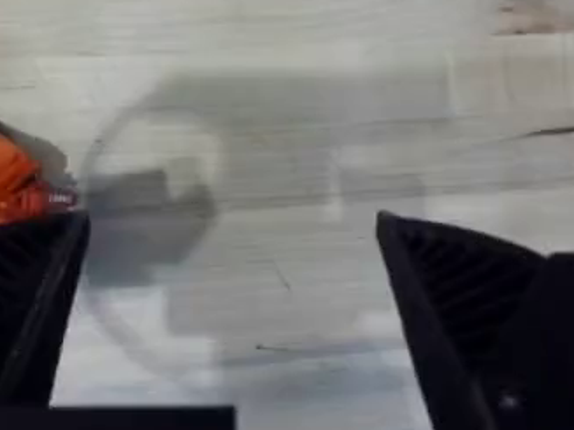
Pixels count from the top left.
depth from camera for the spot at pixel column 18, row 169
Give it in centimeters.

Its depth is about 30.5 cm.

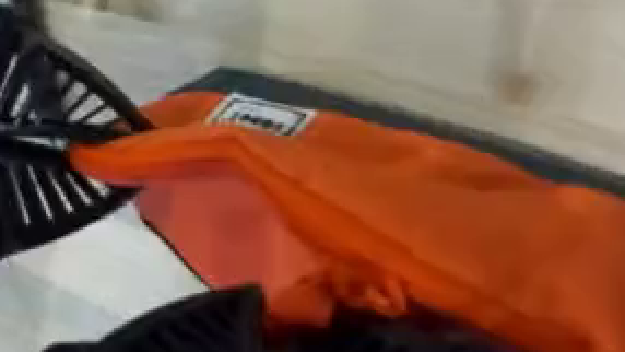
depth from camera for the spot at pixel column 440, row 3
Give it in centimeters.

Its depth is about 29.0 cm.

